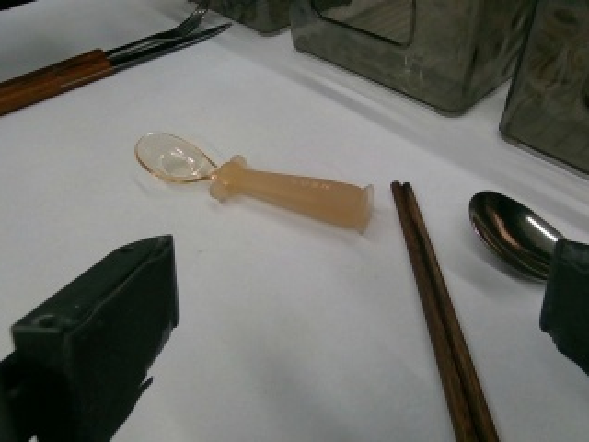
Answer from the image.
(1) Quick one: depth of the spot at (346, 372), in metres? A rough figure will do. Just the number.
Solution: 0.13
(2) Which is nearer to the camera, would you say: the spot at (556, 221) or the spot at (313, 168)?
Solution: spot at (556, 221)
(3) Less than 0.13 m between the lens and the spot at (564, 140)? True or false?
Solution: False.
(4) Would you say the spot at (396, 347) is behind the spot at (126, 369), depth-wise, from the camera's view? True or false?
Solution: True.
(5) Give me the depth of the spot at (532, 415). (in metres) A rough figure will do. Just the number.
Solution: 0.12
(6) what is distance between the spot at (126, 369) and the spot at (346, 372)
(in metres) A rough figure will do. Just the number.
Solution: 0.08
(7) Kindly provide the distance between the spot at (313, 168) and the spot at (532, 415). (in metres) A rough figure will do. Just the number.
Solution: 0.14
